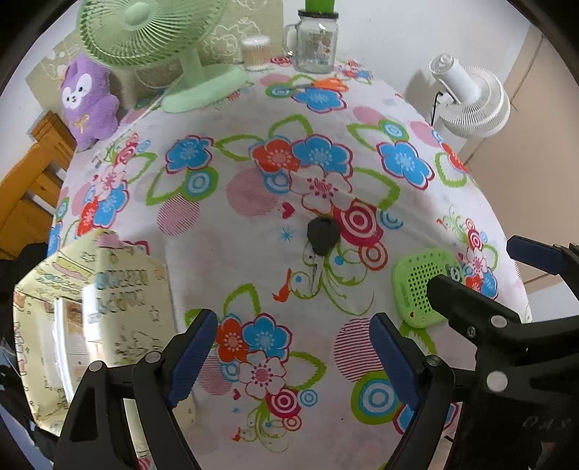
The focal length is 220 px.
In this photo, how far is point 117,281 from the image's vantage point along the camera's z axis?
4.43 inches

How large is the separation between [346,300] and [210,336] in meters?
0.126

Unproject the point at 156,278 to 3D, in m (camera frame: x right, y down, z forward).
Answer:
(-0.119, 0.023, 0.170)

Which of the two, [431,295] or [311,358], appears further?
[311,358]

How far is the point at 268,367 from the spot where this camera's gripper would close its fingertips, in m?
0.078

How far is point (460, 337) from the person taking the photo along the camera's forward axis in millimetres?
174

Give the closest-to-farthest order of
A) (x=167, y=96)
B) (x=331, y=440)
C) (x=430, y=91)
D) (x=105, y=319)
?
(x=105, y=319) → (x=331, y=440) → (x=167, y=96) → (x=430, y=91)

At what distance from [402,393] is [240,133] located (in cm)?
31.4

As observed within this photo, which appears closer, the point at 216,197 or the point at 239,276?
the point at 239,276

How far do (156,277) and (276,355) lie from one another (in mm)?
126

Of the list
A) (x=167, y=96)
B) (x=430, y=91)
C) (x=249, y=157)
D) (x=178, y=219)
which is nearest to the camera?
(x=178, y=219)

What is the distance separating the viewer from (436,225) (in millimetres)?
217

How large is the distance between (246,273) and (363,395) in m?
0.155

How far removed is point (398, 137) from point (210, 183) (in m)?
0.267

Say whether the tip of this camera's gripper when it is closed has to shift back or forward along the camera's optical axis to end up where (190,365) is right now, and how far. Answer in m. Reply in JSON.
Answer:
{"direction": "back", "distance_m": 0.052}

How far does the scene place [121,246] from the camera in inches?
4.92

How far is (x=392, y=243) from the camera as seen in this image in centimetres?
20.9

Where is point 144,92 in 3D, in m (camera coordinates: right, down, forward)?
(-0.340, -0.371, 0.326)

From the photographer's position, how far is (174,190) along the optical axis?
0.770 feet

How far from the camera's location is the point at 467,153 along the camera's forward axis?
87.2 cm

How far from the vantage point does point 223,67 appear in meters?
0.316

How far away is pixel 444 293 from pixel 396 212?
0.507 ft

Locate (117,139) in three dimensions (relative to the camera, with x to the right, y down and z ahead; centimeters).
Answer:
(-33.4, -21.8, 28.6)

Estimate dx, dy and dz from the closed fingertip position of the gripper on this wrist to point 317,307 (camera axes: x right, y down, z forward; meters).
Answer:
(0.023, 0.013, 0.059)

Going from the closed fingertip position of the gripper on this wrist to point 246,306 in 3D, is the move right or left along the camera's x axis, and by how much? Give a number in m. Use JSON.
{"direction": "left", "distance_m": 0.040}

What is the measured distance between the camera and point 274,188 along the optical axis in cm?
23.1

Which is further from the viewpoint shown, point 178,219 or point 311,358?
point 178,219
